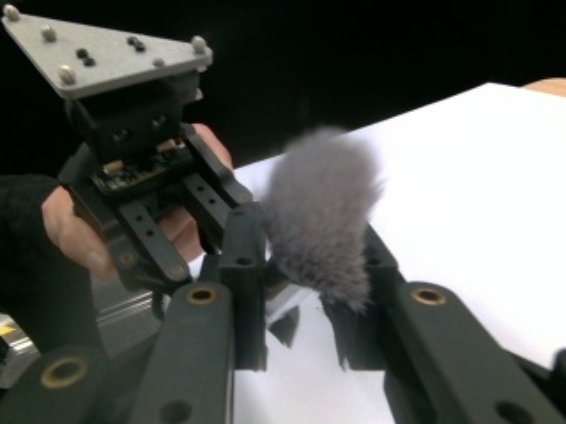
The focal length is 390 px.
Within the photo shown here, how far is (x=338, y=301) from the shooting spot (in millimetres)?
79

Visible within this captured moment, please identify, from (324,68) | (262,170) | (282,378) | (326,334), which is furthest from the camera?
(324,68)

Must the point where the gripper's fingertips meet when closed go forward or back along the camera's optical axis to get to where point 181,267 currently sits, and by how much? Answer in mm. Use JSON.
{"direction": "forward", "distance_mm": 41}

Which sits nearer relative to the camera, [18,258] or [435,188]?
[18,258]

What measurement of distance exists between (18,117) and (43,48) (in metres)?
0.874

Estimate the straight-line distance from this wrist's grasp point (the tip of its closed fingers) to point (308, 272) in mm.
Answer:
34

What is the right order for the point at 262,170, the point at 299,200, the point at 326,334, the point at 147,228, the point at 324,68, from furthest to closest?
the point at 324,68
the point at 262,170
the point at 326,334
the point at 147,228
the point at 299,200

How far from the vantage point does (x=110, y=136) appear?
0.538 ft

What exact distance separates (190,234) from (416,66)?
82.0cm

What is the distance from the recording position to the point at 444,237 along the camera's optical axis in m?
0.320

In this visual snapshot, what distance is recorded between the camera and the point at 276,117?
0.832 m

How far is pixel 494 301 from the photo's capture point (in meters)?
0.259

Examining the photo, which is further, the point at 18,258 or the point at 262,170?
the point at 262,170

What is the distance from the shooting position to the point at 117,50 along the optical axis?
6.12 inches

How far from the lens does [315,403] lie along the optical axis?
0.225 m

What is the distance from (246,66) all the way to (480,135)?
481mm

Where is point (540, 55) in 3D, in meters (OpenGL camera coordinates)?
(0.632, 0.386, -0.982)

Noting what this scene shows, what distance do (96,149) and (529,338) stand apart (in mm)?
257

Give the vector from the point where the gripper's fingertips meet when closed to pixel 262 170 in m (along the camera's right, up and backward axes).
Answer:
(-0.029, 0.061, -0.395)

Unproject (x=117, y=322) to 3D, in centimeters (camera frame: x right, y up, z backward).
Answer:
(-59.0, -39.4, -133.0)

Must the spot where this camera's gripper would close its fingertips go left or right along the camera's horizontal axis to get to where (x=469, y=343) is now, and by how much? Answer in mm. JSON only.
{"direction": "right", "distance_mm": 26}

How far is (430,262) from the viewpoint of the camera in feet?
0.988

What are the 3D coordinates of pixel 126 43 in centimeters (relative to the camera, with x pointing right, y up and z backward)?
(-6.7, 7.3, -16.0)

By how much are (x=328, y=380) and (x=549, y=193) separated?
0.824 feet

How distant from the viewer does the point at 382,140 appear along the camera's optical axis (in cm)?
50.0

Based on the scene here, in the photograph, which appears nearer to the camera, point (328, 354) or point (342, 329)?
point (342, 329)
